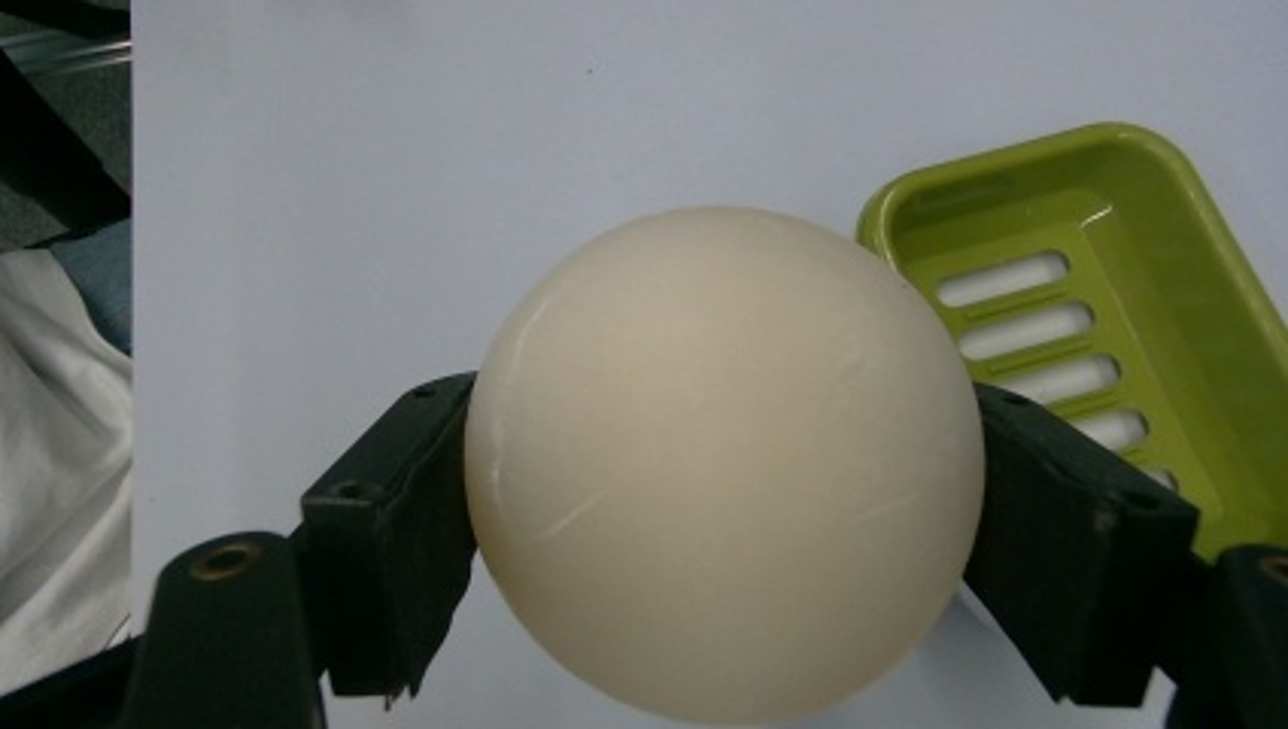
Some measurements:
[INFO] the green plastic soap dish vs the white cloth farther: The white cloth.
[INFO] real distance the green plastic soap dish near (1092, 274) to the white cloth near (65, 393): 41.8 cm.
